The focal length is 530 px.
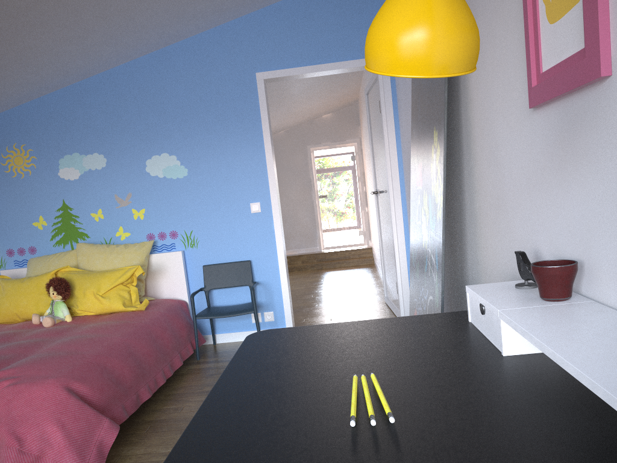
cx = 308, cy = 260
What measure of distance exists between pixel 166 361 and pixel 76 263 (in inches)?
51.0

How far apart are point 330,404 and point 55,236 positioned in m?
4.12

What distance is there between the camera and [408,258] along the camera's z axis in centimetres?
429

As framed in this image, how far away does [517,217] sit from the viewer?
1.56m

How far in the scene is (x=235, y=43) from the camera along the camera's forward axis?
164 inches

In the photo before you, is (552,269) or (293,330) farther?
(293,330)

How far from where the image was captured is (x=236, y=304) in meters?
4.43

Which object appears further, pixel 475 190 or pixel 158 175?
pixel 158 175

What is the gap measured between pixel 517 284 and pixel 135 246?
11.3 ft

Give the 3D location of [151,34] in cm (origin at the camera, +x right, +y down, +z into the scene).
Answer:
(-114, -164, 387)

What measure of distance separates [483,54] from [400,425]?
1.35 metres

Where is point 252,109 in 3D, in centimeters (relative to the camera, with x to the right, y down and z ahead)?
(-45, -120, 422)

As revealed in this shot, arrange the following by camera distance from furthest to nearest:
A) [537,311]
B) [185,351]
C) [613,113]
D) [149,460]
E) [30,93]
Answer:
[30,93], [185,351], [149,460], [537,311], [613,113]

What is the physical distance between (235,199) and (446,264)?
2.09 metres

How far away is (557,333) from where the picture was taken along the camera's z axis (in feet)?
2.99

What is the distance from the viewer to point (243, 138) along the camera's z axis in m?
4.25

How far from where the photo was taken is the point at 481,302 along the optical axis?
4.11 feet

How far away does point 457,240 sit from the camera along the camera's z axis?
2438 mm

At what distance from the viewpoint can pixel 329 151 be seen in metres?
10.7

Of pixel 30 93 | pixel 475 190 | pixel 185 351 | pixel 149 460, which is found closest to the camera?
pixel 475 190

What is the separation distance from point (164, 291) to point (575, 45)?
3.78 metres

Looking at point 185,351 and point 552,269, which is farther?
point 185,351

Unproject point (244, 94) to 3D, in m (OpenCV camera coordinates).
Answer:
(-0.51, -1.31, 4.21)
